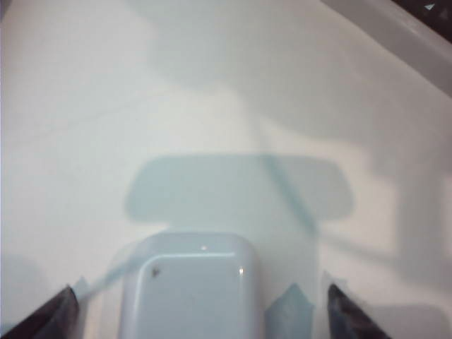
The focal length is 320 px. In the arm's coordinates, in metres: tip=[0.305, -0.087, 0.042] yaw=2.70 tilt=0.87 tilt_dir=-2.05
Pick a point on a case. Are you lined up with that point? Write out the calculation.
Case: pixel (191, 287)
Where the gripper would land if it went straight down: (200, 298)
Error right in the image ~ -0.004 m
Error up in the image ~ 0.004 m
Image right, in the arm's axes = (cos(yaw), sin(yaw)) = (cos(2.70), sin(2.70)) = (-0.904, 0.427)
Image up, in the arm's axes = (-sin(yaw), cos(yaw)) = (-0.427, -0.904)
Move = error right * image right + error up * image up = -0.004 * (-0.904, 0.427) + 0.004 * (-0.427, -0.904) = (0.002, -0.005) m
Goal = tip + move = (0.305, -0.087) + (0.002, -0.005) = (0.307, -0.092) m
Distance to move = sqrt(0.002**2 + (-0.005)**2) = 0.005 m
Lined up (within 0.02 m)? 0.005 < 0.02, so yes
